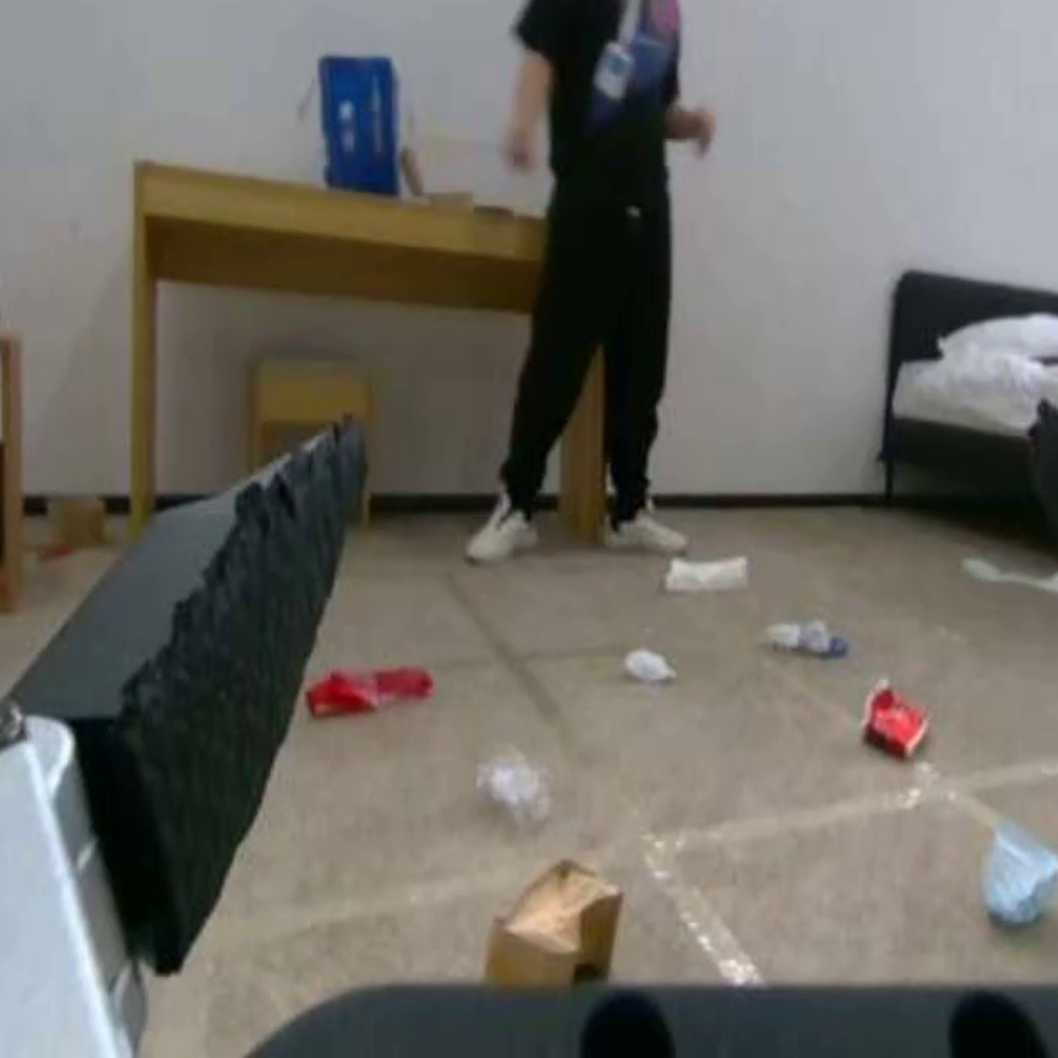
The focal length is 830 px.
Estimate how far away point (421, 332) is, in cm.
295.1
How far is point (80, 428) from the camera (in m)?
2.491
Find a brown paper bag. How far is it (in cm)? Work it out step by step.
Pixel: (553, 942)
Edge pixels: (500, 917), (613, 936)
Apparent size = √((613 − 500)² + (936 − 917)²) = 115 px
Actual size ≈ 11.9 cm
Distance from the camera = focal length × actual size / apparent size = 830 × 11.9 / 115 = 85.9 cm
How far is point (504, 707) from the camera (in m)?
1.509
